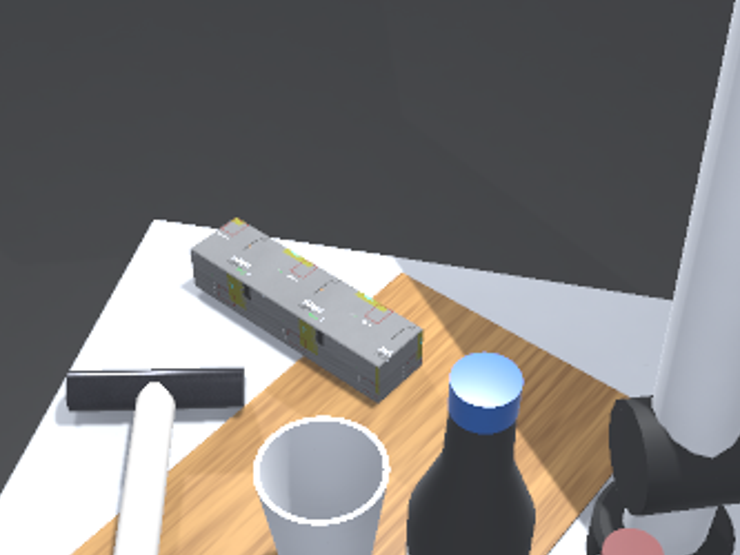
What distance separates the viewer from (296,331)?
0.773 m

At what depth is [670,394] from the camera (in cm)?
55.5

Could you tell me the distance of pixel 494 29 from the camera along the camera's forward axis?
2826 mm

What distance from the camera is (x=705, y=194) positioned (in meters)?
0.488

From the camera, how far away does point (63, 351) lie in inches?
80.14
